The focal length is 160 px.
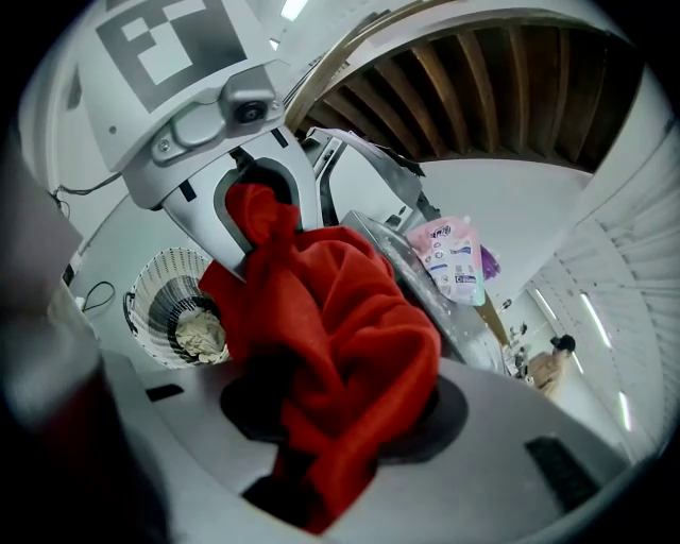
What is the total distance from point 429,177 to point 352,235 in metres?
1.940

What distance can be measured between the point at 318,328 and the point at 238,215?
3.48 inches

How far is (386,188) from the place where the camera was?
588mm

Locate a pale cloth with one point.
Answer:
(199, 335)

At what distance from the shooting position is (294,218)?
0.334 feet

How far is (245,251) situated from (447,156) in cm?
207.4

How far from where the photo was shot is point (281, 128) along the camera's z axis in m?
0.088

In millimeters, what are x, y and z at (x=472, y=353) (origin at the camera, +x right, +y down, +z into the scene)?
(234, 158, 227)

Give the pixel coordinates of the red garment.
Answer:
[328, 361]

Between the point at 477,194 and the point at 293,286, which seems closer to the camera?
the point at 293,286

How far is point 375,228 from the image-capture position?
0.403 metres

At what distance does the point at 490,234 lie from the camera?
1.138 meters

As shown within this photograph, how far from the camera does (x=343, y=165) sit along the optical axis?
23.77 inches

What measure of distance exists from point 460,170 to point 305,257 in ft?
6.368

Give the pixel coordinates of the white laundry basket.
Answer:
[175,309]

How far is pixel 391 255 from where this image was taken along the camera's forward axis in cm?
31.6

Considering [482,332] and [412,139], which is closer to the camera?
[482,332]

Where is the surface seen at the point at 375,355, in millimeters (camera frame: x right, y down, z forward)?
(15, 43, 72)

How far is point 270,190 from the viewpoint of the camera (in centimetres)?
10.1

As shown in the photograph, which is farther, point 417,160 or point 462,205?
point 417,160
